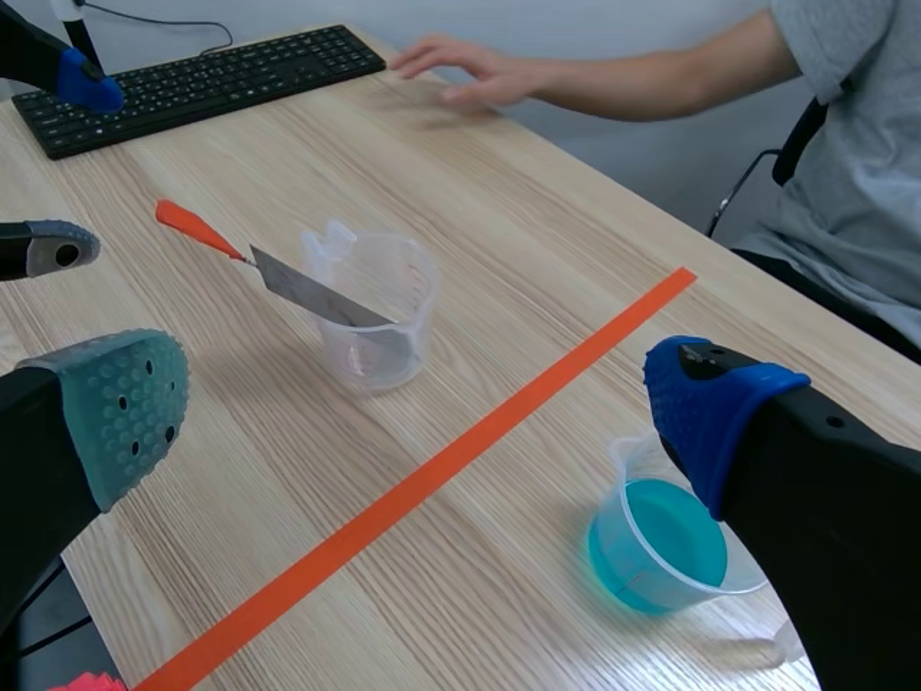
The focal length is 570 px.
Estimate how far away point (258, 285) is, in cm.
48.4
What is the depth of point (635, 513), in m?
0.348
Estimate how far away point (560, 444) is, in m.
0.412
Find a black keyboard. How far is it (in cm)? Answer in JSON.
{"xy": [193, 89], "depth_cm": 64.7}
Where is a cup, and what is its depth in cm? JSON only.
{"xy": [384, 272], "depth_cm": 42.9}
